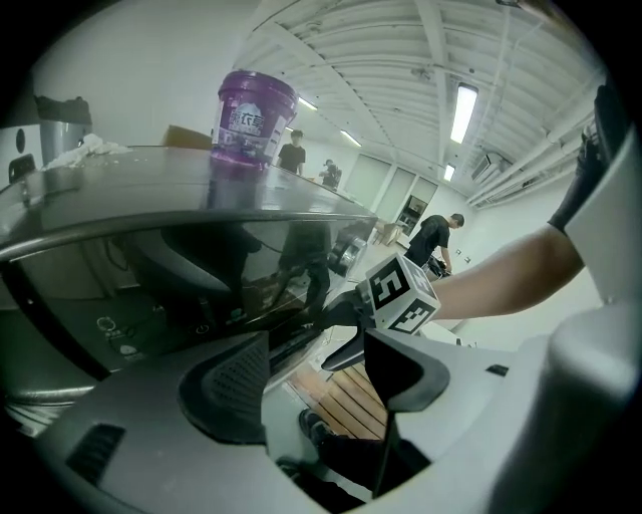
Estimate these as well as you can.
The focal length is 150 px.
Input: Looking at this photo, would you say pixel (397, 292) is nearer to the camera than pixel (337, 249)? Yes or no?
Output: Yes
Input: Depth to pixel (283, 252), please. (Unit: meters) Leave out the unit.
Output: 0.115
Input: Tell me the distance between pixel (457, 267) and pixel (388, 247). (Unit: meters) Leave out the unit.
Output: 1.974
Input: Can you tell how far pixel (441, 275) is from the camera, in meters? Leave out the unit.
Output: 1.787
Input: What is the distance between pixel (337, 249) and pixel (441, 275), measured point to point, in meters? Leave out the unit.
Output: 2.380
